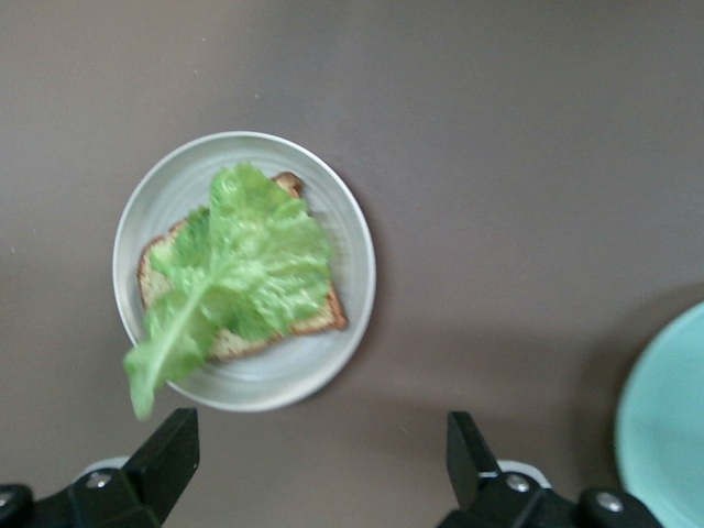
[request] Give me the depth of the spot at (538, 496). Measure in centimetres. Reply in plain English.
[reply] 9.9 centimetres, roughly.
[request] Let me know the depth of the spot at (586, 457). Measure in centimetres. Reply in plain English.
[reply] I'd estimate 28.6 centimetres.
[request] Say the depth of the spot at (465, 283). Measure in centimetres. Reply in plain English.
[reply] About 30.0 centimetres from the camera.
